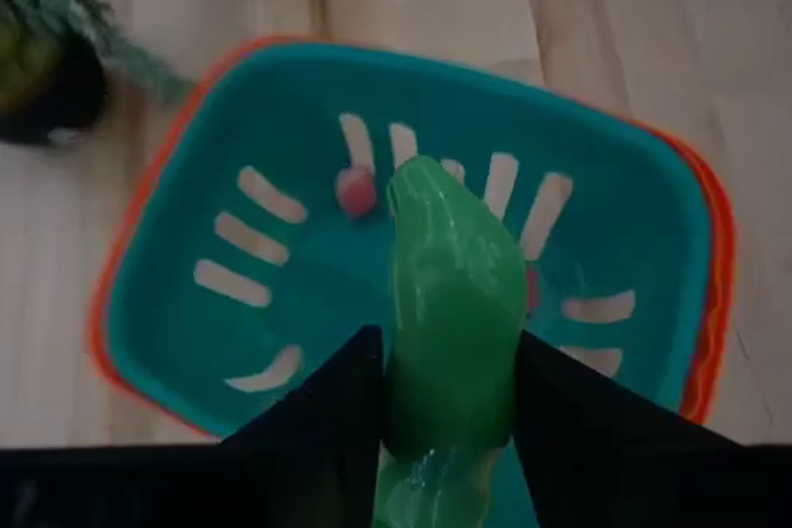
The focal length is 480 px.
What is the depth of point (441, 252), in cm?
8.8
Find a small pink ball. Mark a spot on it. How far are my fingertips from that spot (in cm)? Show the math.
Where the fingertips would meet: at (443, 353), depth ≈ 11.0 cm
Small pink ball: at (354, 179), depth ≈ 25.5 cm
Ahead = object depth - fingertip depth = 25.5 - 11.0 = 14.5 cm
Right of the fingertips ≈ -3.4 cm
Down from the fingertips ≈ -6.8 cm
Total distance = sqrt(ahead^2 + right^2 + down^2) = sqrt(14.5^2 + (-3.4)^2 + (-6.8)^2) = 16.4 cm
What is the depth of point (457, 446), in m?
0.092
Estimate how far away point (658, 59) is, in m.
0.291
